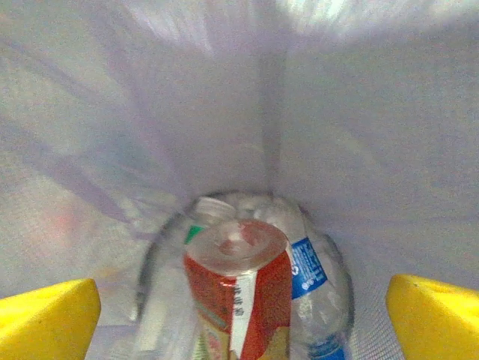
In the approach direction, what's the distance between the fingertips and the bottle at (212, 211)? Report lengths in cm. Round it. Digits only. 21
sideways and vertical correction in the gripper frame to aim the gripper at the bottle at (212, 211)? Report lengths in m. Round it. 0.03 to the left; 0.10 down
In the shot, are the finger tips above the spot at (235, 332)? yes
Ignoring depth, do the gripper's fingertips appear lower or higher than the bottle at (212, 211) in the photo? lower
